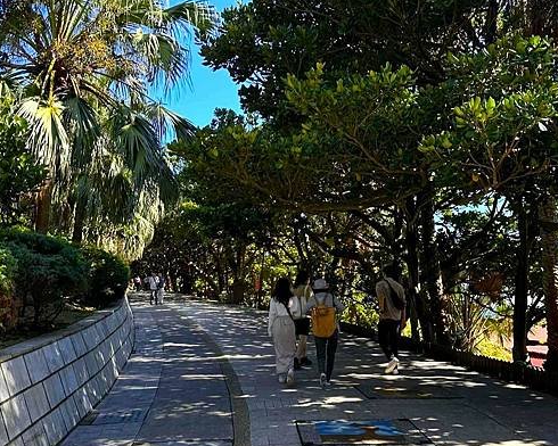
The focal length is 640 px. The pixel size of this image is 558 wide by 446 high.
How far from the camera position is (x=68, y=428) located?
6.28 meters

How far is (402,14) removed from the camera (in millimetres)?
6855

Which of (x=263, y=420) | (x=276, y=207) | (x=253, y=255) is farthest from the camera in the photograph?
(x=253, y=255)

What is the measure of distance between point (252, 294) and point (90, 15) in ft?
68.3

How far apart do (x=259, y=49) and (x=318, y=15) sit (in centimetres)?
82

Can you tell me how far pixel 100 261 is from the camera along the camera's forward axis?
45.4 feet

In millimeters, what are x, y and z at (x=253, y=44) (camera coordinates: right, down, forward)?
(-315, -2181, 7906)

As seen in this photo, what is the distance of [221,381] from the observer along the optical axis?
904cm

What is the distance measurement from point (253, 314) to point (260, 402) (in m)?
14.5

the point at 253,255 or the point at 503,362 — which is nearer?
the point at 503,362

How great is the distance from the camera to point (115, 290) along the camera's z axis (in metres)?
14.2

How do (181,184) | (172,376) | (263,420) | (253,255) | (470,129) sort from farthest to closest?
1. (253,255)
2. (181,184)
3. (172,376)
4. (263,420)
5. (470,129)

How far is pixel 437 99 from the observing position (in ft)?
19.9

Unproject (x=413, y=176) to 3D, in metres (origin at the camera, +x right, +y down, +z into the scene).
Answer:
(1.47, -0.50, 7.04)

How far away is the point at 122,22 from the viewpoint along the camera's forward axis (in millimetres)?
12212

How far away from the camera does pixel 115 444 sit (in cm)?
584

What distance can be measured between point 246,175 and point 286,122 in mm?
1421

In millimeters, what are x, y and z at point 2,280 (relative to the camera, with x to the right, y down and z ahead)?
(-2582, 537, 5949)

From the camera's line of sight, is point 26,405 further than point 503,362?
No

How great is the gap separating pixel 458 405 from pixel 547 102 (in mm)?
3633

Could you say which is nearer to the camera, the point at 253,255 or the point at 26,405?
the point at 26,405

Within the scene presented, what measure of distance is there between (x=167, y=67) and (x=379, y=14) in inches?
258

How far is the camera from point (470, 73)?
18.9 feet
